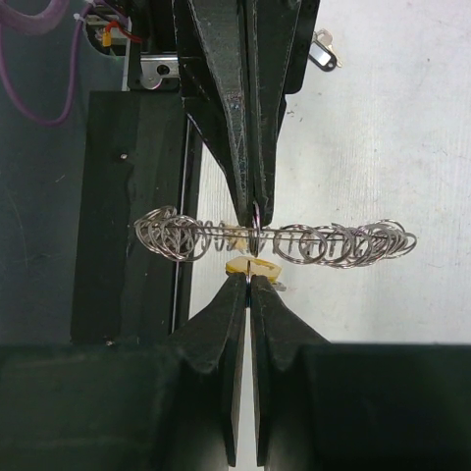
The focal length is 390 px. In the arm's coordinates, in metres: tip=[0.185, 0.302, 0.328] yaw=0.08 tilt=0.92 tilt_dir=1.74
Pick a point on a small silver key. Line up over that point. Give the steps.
Small silver key: pixel (323, 51)
Going straight down, the gripper lands at: (284, 262)
Gap right in the picture ≈ 0.050 m
Gap up in the picture ≈ 0.258 m
Picture right, in the arm's axes = (cos(yaw), sin(yaw)) = (cos(0.08), sin(0.08)) = (0.997, 0.080)
Picture up, in the arm's axes = (-sin(yaw), cos(yaw)) = (-0.080, 0.997)
Move = gap right × picture right + gap up × picture up = 0.050 × (0.997, 0.080) + 0.258 × (-0.080, 0.997) = (0.029, 0.261) m
New position = tip + move = (0.185, 0.302) + (0.029, 0.261) = (0.214, 0.563) m
Length of the move = √(0.029² + 0.261²) = 0.263 m
Lined up to begin with (within 0.02 m)? 0.263 ≥ 0.02, so no
